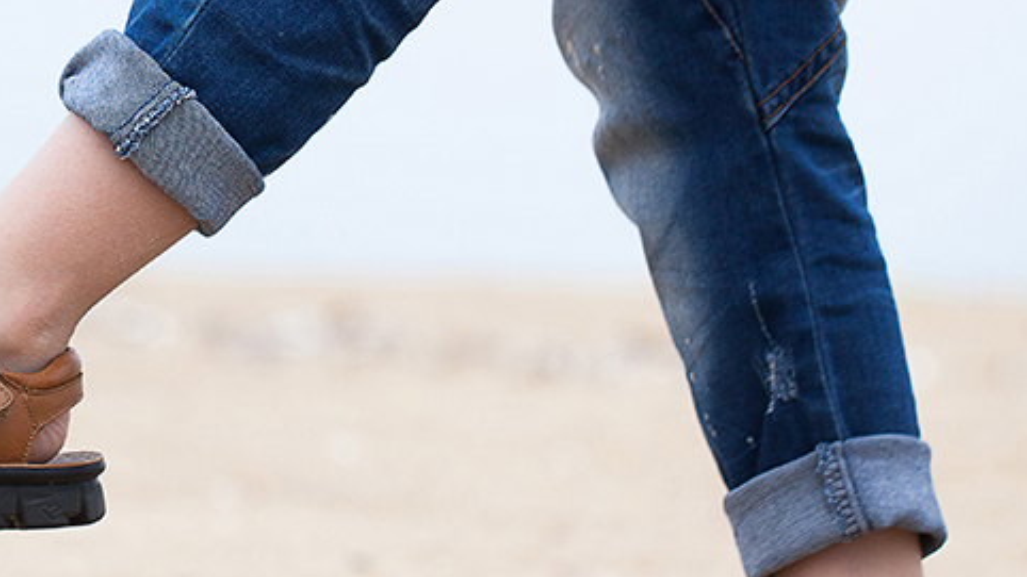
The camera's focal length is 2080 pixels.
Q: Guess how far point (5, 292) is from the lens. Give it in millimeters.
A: 765
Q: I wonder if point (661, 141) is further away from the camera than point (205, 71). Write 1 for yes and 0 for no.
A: 1
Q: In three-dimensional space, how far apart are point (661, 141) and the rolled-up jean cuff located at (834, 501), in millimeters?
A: 163
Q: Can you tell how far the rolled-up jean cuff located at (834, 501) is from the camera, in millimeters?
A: 824
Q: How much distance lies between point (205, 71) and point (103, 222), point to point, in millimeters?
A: 68
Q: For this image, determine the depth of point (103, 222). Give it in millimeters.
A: 751
